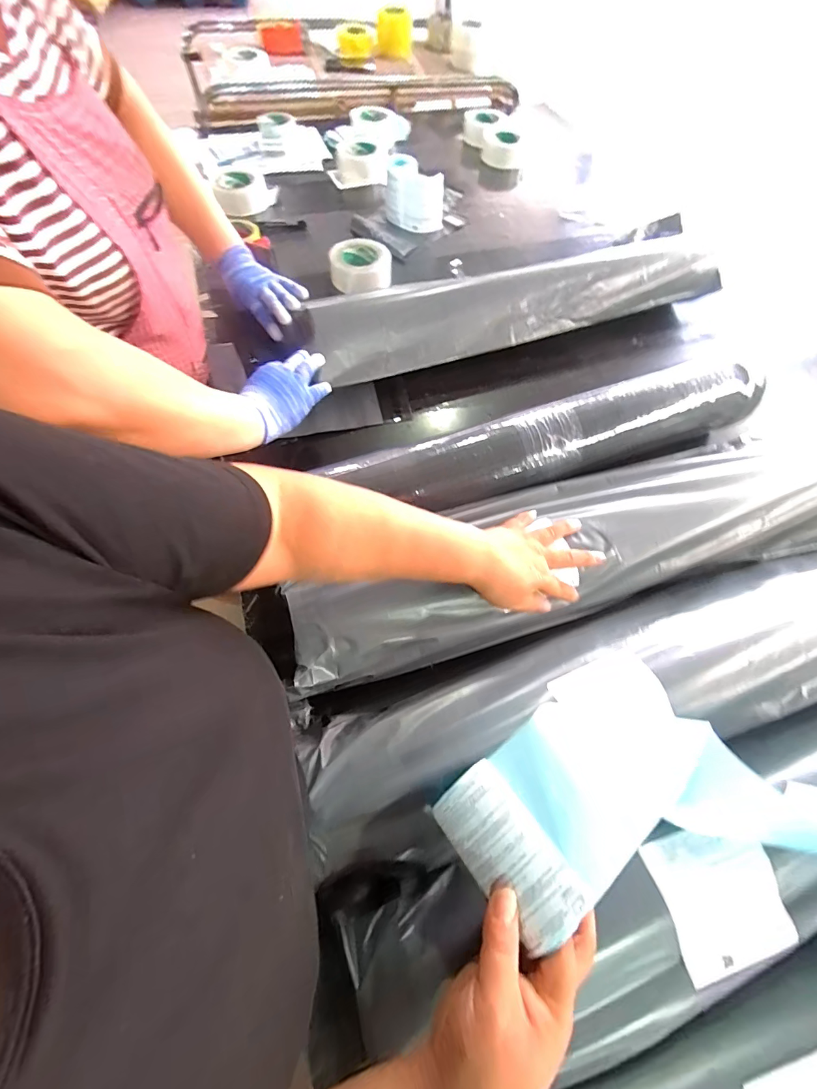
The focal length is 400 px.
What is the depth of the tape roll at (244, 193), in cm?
95.7
